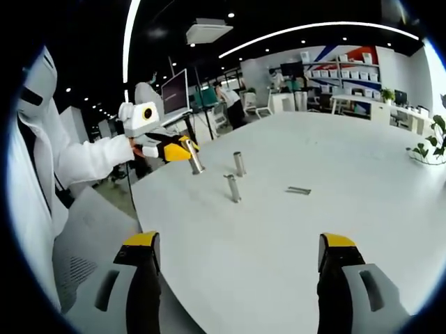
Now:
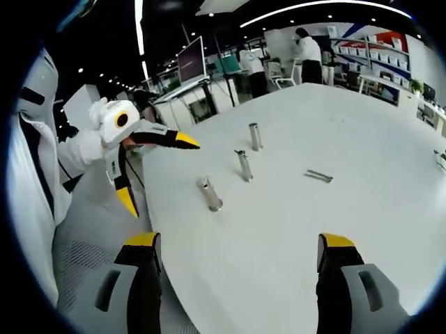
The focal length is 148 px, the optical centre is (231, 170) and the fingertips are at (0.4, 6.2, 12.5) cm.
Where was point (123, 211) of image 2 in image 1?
[117, 233]
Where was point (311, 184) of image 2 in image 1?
[293, 198]
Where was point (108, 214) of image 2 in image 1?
[104, 234]
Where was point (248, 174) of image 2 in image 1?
[237, 196]
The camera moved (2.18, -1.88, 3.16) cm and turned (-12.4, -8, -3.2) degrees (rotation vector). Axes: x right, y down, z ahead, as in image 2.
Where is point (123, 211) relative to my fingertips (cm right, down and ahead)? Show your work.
Same point in image 1: (117, 233)
Lens distortion: too large to triangulate
Depth: about 24.1 cm
Right of the camera: about -22.6 cm
Down from the camera: about 8.7 cm
From the fingertips = (right, down, depth) - fingertips = (-22.6, 8.7, 24.1) - (0.4, 6.2, 12.5) = (-23.0, 2.5, 11.6) cm
Between the fingers? no
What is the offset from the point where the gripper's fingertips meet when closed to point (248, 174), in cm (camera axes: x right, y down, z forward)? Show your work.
Same point in image 1: (237, 196)
Lens distortion: small
Corrected for the turn = (237, 196) rotated by (12.4, 8, 3.2) degrees = (257, 165)
Shift in x = 257 - 248 = 9 px, too small to triangulate
Depth: about 26.4 cm
Right of the camera = (x - centre x) * depth / focal length = (248 - 231) * 26.4 / 148 = 3.0 cm
Down from the camera = (y - centre y) * depth / focal length = (174 - 170) * 26.4 / 148 = 0.7 cm
From the fingertips = (right, down, depth) - fingertips = (3.0, 0.7, 26.4) - (0.4, 6.2, 12.5) = (2.6, -5.5, 13.9) cm
Between the fingers? no
